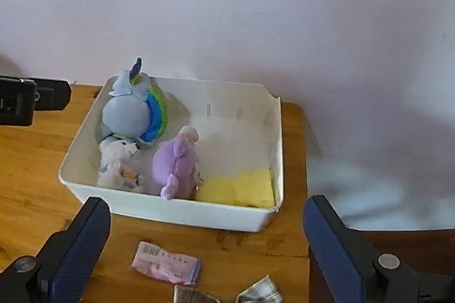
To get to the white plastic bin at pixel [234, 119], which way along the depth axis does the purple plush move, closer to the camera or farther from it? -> farther
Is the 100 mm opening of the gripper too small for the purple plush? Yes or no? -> No
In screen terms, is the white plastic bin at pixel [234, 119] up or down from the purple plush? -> up
